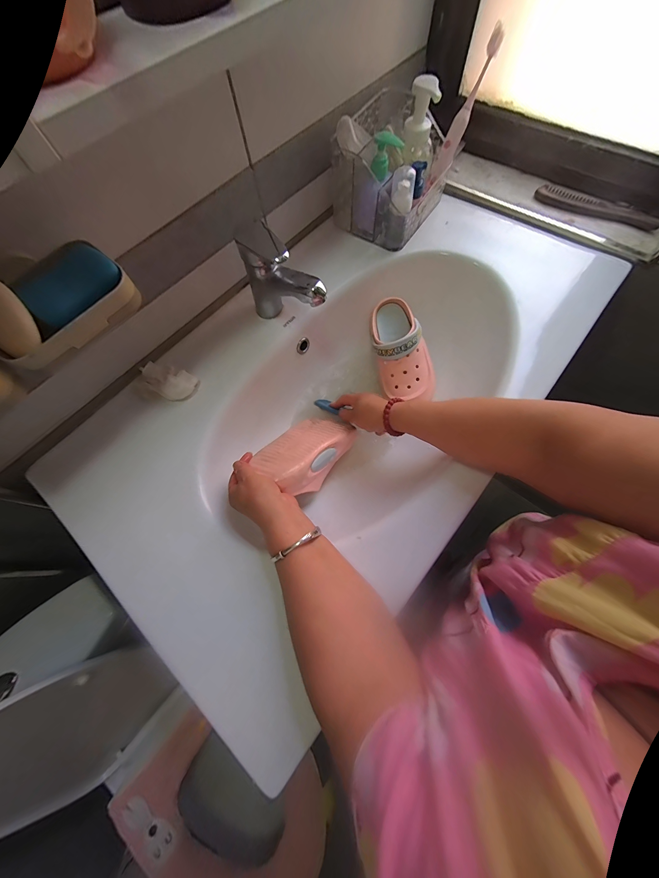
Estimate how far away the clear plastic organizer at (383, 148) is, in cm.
48.5
